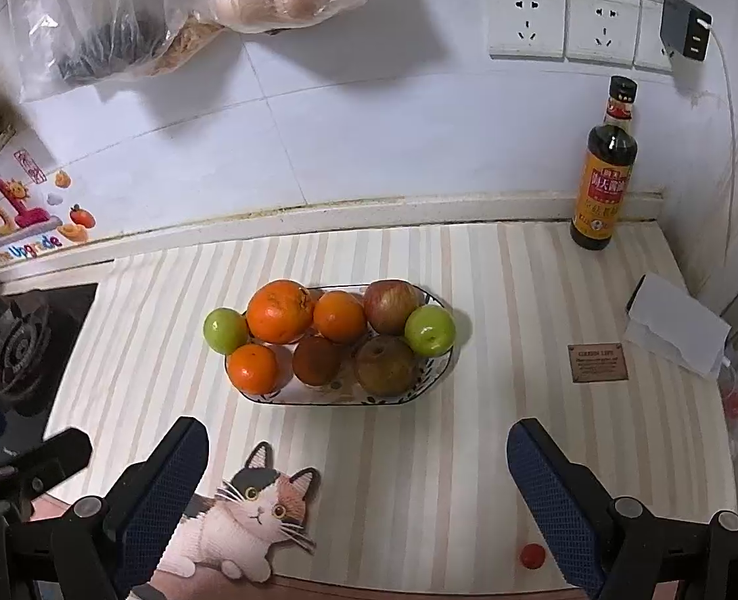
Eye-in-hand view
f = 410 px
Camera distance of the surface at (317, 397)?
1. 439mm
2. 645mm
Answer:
1
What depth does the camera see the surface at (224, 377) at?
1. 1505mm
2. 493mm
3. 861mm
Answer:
2
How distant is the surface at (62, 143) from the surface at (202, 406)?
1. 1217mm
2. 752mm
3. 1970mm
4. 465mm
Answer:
4
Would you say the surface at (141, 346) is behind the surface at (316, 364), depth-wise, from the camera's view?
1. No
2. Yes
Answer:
2
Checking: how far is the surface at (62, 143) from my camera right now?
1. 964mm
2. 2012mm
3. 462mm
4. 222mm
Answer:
3
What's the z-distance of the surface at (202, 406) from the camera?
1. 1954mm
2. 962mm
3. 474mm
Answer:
3
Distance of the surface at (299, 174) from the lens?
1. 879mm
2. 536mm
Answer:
2
